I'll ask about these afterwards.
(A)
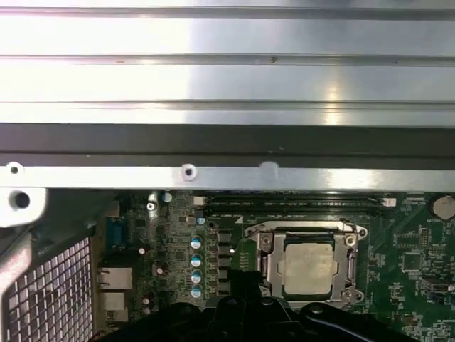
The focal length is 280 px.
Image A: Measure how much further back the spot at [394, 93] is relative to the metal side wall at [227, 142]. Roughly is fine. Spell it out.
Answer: Eighteen centimetres.
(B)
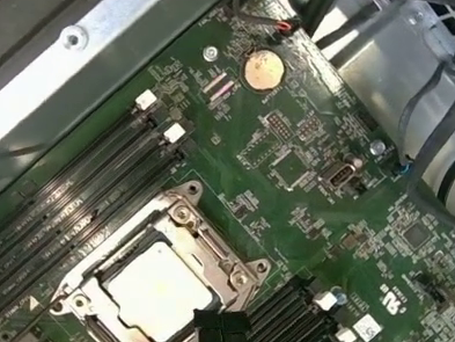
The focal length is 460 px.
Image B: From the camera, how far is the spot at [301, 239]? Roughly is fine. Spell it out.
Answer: Twenty-five centimetres.
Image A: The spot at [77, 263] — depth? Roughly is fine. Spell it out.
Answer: Eighteen centimetres.
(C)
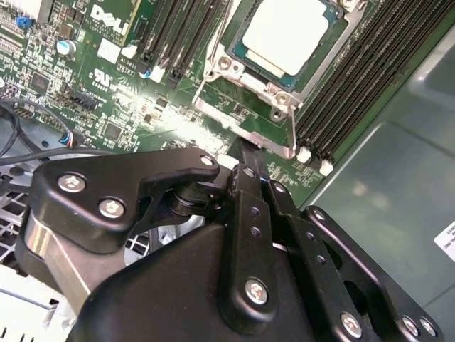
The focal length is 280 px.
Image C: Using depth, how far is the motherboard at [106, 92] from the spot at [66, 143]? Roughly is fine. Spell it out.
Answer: Five centimetres.
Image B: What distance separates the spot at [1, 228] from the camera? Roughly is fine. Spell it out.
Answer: Twenty-three centimetres.
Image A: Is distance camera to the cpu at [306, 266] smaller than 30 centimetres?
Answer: Yes.
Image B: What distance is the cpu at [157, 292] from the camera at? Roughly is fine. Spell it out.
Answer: Twenty-four centimetres.
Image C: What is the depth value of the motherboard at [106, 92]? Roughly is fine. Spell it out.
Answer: Twenty centimetres.
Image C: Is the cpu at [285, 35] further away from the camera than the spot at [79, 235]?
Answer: Yes.
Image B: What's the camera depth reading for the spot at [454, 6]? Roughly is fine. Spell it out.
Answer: Twenty-three centimetres.
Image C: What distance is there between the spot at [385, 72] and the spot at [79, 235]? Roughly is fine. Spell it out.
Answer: Twenty-one centimetres.
